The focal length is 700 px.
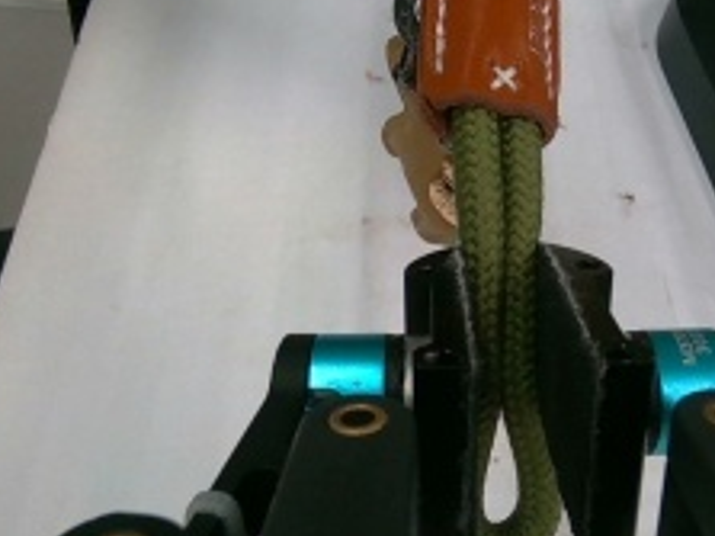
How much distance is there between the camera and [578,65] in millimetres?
357

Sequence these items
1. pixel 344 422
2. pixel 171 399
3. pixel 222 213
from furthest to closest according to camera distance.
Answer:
pixel 222 213
pixel 171 399
pixel 344 422

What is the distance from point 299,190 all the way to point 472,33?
0.719 feet

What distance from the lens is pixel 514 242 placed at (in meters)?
0.089

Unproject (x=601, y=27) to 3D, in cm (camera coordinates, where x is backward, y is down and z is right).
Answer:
(-37.7, -13.4, 13.5)

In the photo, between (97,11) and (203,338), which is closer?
(203,338)

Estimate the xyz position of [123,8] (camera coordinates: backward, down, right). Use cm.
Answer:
(-37.5, -13.4, -11.9)

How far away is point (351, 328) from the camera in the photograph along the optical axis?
26.6 cm

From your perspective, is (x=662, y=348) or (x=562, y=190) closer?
(x=662, y=348)

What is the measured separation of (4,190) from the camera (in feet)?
3.794

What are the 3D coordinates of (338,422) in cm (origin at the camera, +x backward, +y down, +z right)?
(-6.3, 1.4, -0.2)

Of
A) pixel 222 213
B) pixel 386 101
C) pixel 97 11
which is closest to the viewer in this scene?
pixel 222 213

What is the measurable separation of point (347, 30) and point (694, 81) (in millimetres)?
176

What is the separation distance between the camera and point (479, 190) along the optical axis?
0.089 meters

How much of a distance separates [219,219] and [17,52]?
4.072ft

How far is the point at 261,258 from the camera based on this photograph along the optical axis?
0.285 m

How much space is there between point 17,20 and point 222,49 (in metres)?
1.232

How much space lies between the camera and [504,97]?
87mm

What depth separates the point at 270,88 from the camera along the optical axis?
343mm

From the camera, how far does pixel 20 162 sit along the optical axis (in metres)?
1.192

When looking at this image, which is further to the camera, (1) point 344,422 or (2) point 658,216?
(2) point 658,216

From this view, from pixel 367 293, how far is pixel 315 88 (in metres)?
0.121

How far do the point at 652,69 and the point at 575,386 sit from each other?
1.101 ft
